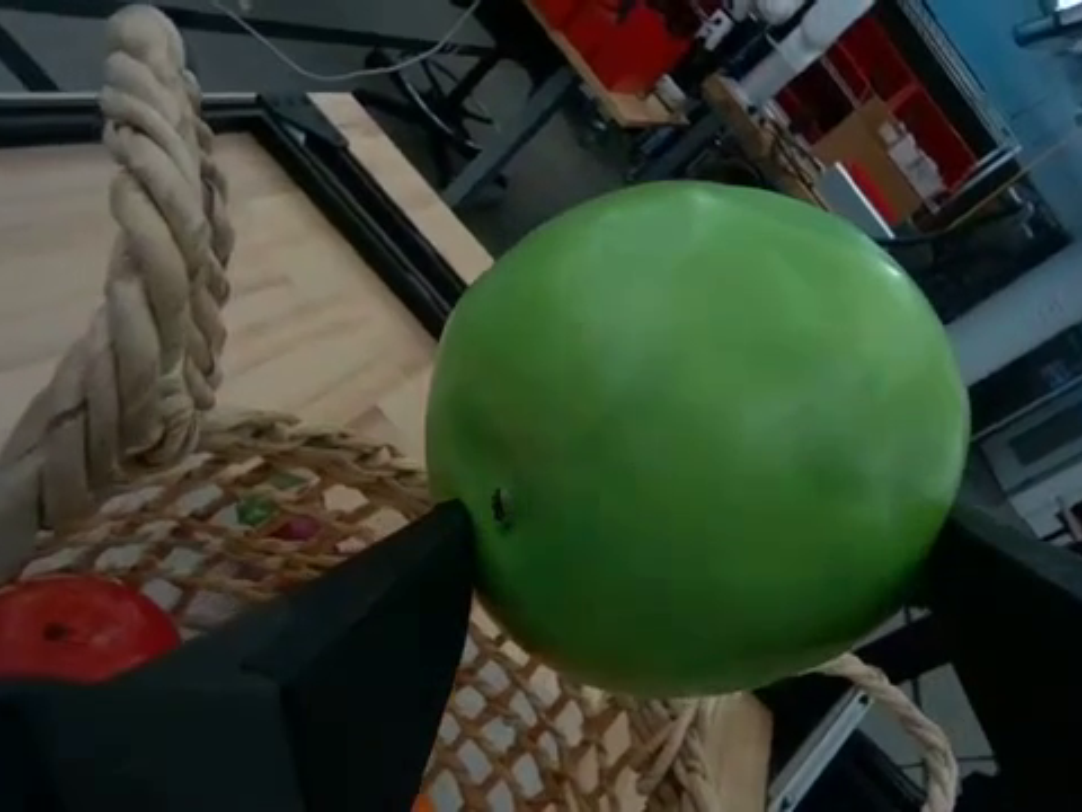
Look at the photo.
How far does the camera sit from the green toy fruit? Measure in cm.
Around 8.5 centimetres
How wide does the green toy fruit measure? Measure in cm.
Around 6.7 centimetres
